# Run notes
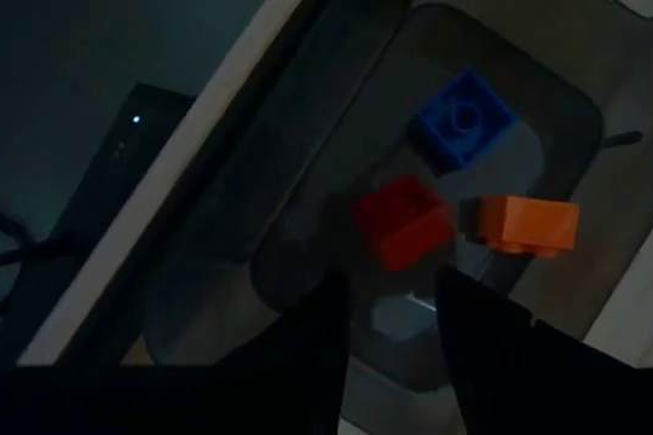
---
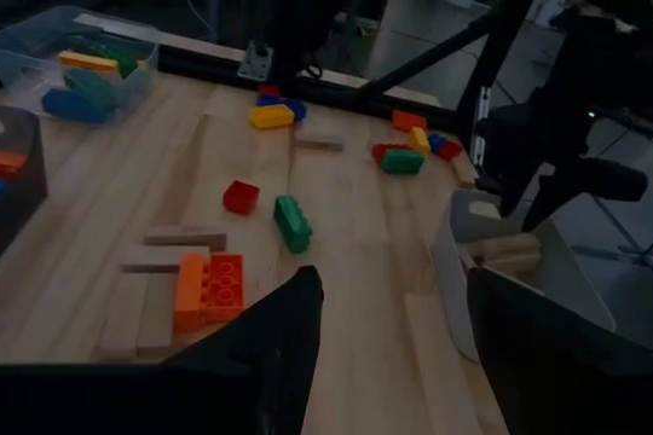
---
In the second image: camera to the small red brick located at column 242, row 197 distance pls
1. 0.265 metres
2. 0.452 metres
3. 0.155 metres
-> 2
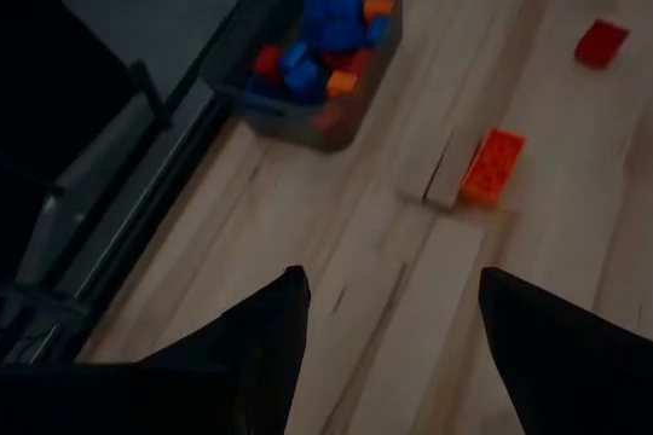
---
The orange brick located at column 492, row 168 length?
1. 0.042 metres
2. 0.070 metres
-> 2
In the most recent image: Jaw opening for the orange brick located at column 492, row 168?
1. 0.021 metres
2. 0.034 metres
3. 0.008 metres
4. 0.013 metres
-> 2
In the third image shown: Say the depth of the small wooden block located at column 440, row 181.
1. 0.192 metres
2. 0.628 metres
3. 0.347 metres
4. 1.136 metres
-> 3
